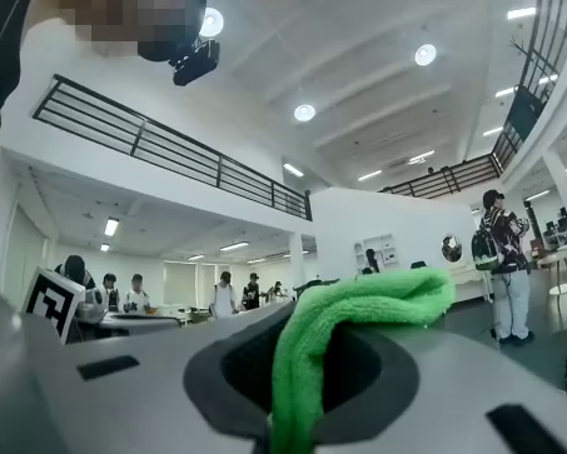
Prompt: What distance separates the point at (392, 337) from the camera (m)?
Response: Looking through the camera, the point at (392, 337) is about 0.06m away.

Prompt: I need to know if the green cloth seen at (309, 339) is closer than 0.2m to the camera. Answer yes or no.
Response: yes

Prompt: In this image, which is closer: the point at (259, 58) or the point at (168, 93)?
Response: Depth-wise, of the point at (259, 58) and the point at (168, 93), the nearer is the point at (168, 93).

